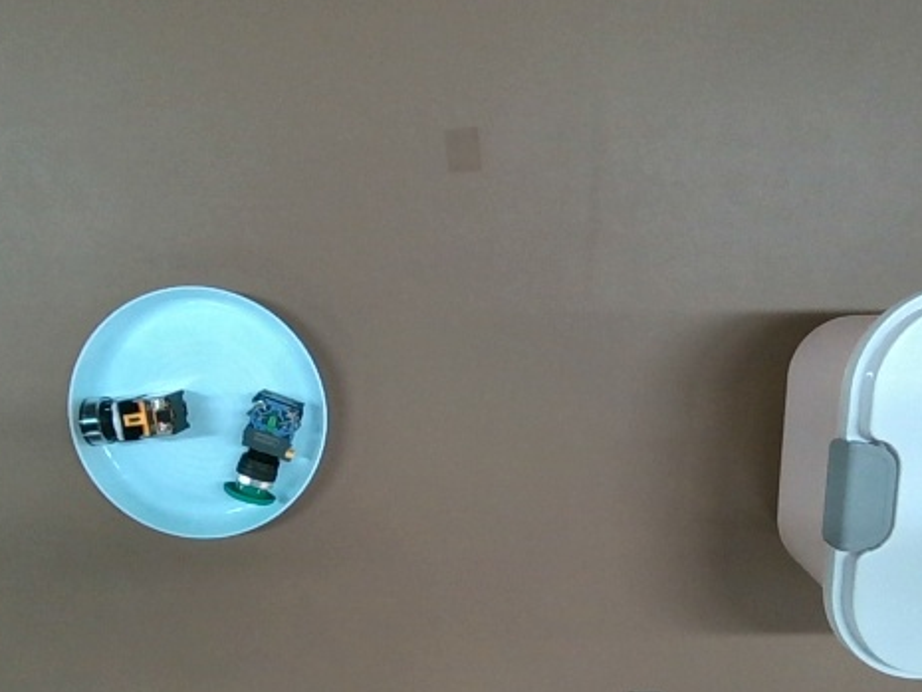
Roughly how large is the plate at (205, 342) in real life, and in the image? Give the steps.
Actual size ~ 18.5 cm
Edges: (68, 413), (326, 413)
Size in pixels = 326 - 68 = 258 px
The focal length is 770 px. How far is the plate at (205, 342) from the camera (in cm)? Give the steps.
Depth = focal length * actual size / size in pixels = 770 * 18.5 / 258 = 55.2 cm
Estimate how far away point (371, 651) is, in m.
0.611
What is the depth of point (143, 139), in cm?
53.7
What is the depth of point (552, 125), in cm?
54.2
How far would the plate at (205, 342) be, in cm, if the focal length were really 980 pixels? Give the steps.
Depth = focal length * actual size / size in pixels = 980 * 18.5 / 258 = 70.3 cm
